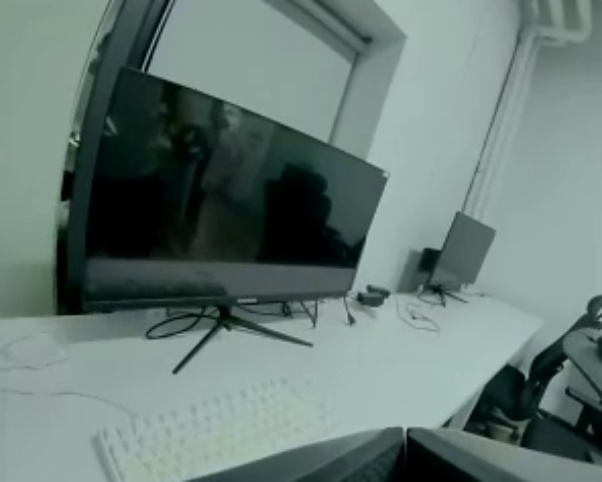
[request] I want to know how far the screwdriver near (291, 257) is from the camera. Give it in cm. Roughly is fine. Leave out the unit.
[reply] not in the image
[request] Locate the keyboard with one point.
[reply] (212, 430)
